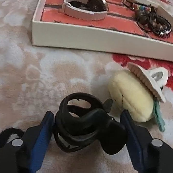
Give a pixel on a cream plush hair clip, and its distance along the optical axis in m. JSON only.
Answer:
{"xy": [135, 92], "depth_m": 0.118}

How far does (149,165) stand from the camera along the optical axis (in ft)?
0.213

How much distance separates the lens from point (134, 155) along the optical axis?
80 mm

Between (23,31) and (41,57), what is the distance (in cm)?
6.0

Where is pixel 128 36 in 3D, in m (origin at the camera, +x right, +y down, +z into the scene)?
(0.054, -0.064, 0.178)

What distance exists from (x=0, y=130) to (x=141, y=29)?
29.4 cm

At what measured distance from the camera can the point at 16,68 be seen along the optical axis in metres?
0.152

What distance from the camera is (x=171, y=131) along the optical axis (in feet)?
0.479

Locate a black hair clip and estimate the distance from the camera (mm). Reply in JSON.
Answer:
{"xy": [84, 124], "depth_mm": 91}

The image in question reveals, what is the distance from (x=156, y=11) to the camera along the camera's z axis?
0.387 metres

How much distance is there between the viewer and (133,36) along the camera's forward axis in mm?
180

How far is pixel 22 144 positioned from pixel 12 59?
11.6 cm

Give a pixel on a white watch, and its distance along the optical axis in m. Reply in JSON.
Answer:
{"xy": [84, 13], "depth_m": 0.229}

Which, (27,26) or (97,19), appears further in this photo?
(97,19)

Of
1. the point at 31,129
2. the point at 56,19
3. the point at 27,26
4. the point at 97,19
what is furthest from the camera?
the point at 97,19

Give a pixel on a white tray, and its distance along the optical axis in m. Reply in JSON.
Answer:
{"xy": [111, 42], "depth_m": 0.186}

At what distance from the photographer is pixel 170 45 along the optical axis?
19.8cm

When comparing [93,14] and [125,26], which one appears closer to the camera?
[93,14]

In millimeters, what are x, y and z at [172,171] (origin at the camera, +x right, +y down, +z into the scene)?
(40, 41, 54)

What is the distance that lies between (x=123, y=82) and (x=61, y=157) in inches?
3.16

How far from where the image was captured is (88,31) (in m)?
0.169
